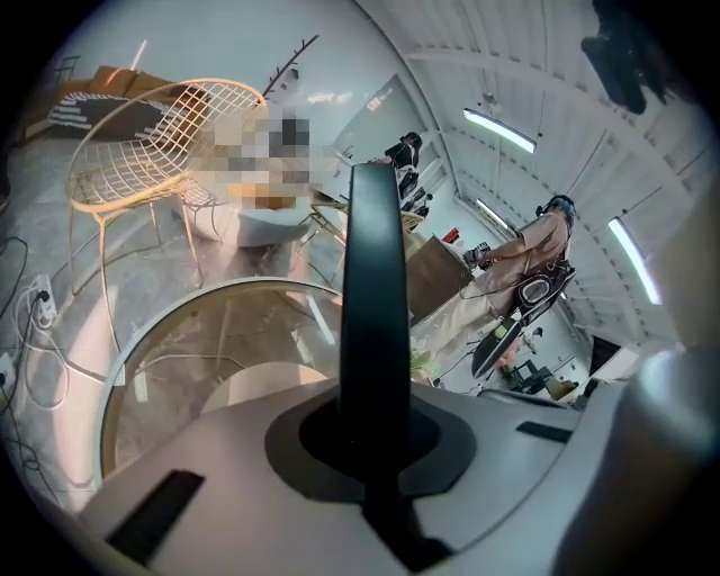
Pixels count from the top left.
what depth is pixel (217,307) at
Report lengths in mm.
It's about 218 mm away.

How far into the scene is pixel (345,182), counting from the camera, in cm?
About 251.2 cm.

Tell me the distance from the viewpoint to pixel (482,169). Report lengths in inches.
The depth is 116.2 in.

